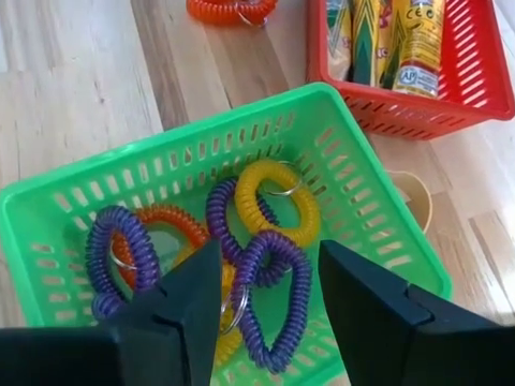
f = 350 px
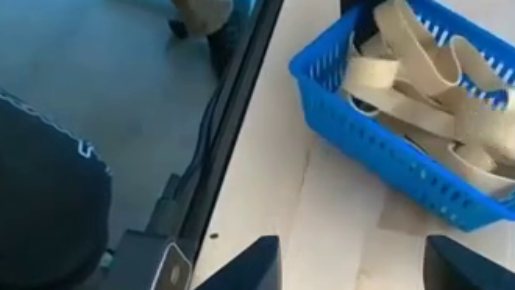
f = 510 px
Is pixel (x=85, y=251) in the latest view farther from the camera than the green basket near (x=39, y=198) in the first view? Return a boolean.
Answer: True
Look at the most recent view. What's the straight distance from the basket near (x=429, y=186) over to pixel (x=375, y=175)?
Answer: 4.8 centimeters.
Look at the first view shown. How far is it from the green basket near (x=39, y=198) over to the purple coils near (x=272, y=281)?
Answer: 10.8 centimeters.
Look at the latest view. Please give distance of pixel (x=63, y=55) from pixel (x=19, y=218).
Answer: 85.8 centimeters.
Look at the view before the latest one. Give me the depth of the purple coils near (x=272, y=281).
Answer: 17.0 centimeters.
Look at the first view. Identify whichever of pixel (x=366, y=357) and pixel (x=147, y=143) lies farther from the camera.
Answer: Pixel (x=147, y=143).
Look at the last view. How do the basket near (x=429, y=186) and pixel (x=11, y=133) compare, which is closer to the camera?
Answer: The basket near (x=429, y=186).
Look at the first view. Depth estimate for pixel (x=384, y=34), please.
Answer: 21.6 centimeters.
